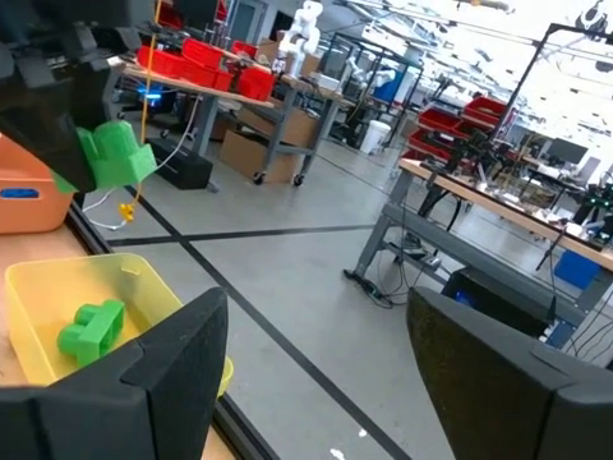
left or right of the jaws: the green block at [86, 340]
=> left
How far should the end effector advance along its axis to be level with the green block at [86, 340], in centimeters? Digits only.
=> 19.3
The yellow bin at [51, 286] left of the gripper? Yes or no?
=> yes
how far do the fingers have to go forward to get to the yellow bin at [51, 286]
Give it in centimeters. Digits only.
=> 23.6
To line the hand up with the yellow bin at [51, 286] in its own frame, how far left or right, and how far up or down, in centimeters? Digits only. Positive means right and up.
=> -21.6, -12.1
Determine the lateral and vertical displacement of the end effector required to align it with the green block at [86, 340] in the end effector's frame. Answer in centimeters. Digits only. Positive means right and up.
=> -17.0, -14.8
